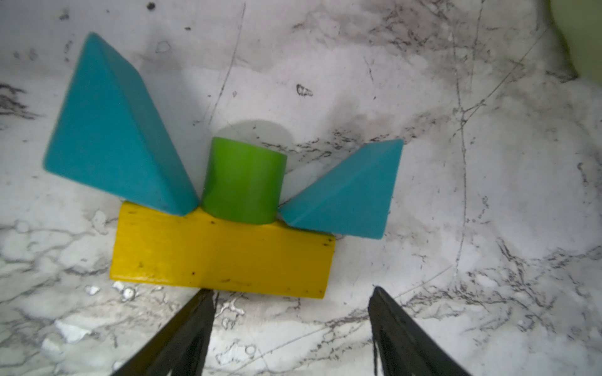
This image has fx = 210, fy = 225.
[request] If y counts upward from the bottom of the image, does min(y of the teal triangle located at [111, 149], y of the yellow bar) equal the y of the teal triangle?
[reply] No
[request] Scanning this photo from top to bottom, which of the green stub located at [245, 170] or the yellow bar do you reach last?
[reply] The yellow bar
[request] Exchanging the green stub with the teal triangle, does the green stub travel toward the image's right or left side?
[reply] Left
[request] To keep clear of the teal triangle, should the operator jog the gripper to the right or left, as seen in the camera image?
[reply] Right
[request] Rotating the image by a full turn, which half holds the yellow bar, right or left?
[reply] Left
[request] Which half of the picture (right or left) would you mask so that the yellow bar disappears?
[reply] Left
